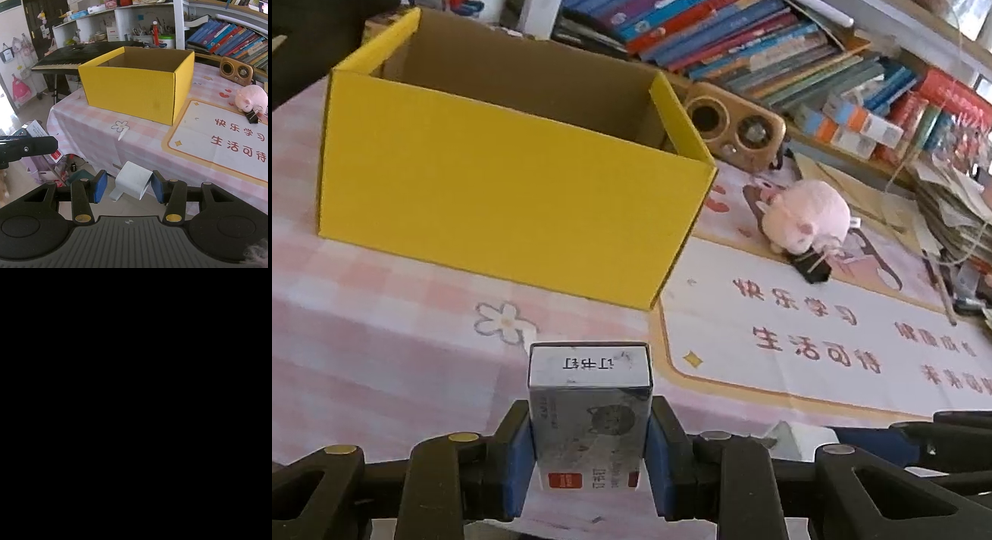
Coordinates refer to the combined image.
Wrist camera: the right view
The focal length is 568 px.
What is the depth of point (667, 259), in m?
0.372
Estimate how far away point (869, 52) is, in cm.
85.1
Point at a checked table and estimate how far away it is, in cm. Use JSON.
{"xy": [290, 313], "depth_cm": 30.0}
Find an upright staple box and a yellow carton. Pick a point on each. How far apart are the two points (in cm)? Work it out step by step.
Upright staple box: at (589, 414), depth ≈ 12.0 cm
Yellow carton: at (502, 200), depth ≈ 33.4 cm
Gap in the image plane ≈ 9.3 cm
Depth gap = 33.4 - 12.0 = 21.4 cm
Total distance = sqrt(gap in the image plane^2 + depth gap^2) = sqrt(9.3^2 + 21.4^2) = 23.3 cm
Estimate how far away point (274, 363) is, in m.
0.325
